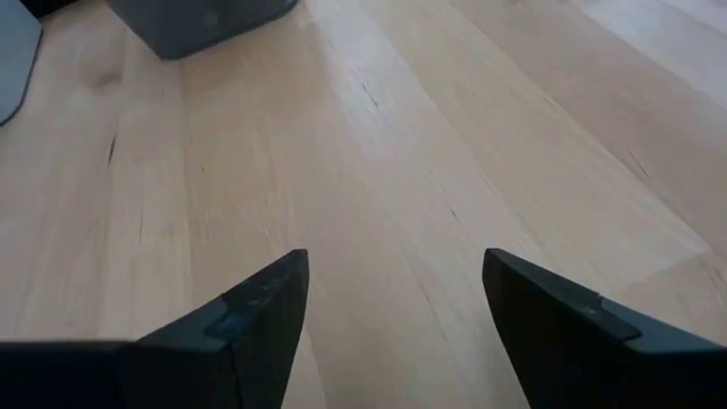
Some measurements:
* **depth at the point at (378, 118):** 7.8 inches.
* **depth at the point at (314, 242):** 6.6 inches.
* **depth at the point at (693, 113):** 5.9 inches.
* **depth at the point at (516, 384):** 4.6 inches.
